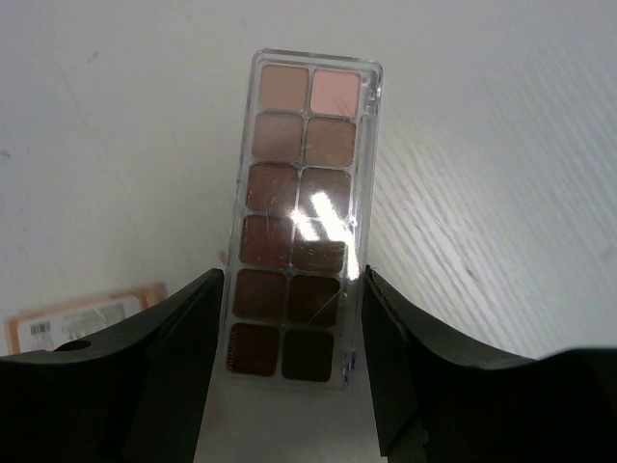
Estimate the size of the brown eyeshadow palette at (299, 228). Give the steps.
Actual size ≈ 12.6 cm
Endpoints: (283, 382), (319, 55)
Size in the image = sqrt((319 - 283)^2 + (382 - 55)^2) = 329 px
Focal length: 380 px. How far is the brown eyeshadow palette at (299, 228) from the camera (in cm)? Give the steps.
Depth = focal length * actual size / size in the image = 380 * 12.6 / 329 = 14.6 cm
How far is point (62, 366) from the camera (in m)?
0.050
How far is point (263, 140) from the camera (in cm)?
14.5
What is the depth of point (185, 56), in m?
0.164
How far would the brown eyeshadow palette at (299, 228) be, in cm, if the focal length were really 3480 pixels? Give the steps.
Depth = focal length * actual size / size in the image = 3480 * 12.6 / 329 = 133.3 cm
